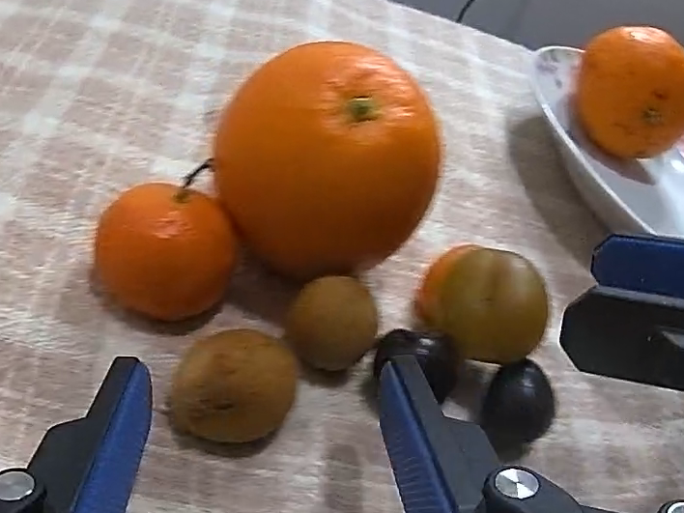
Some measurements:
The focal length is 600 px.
> If someone claimed the large orange near column 325, row 140 is larger than the brown fruit near column 233, row 384, would they be in error?
[a] no
[b] yes
[a]
> Rotate this image 180 degrees: would the brown fruit near column 233, row 384 then appear higher than the large orange near column 325, row 140?
[a] no
[b] yes
[b]
> Held up at the same distance, which would hide a larger area of the wall behind it, the large orange near column 325, row 140 or the brown fruit near column 233, row 384?
[a] the brown fruit
[b] the large orange
[b]
